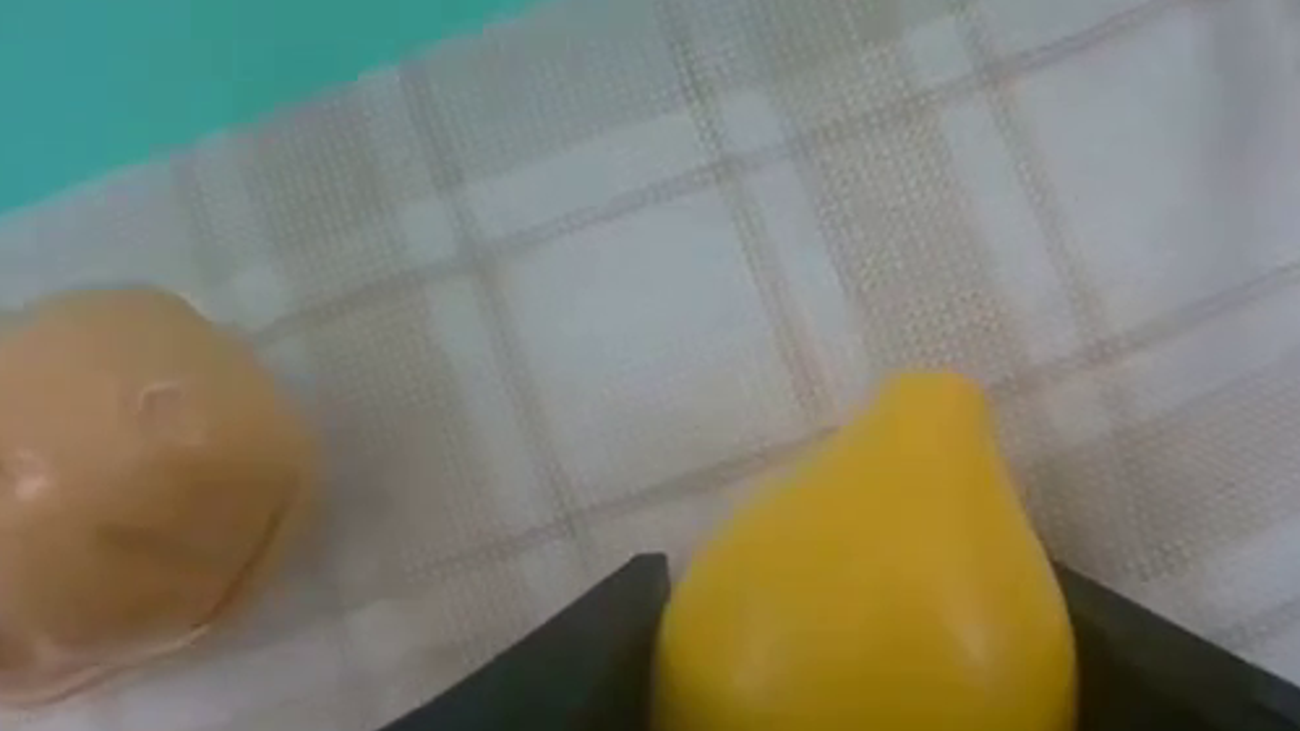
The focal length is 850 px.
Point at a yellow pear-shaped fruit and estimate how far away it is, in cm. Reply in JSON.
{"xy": [865, 661], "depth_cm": 7.4}
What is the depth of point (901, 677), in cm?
7.3
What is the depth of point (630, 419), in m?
0.115
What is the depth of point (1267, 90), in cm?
10.7
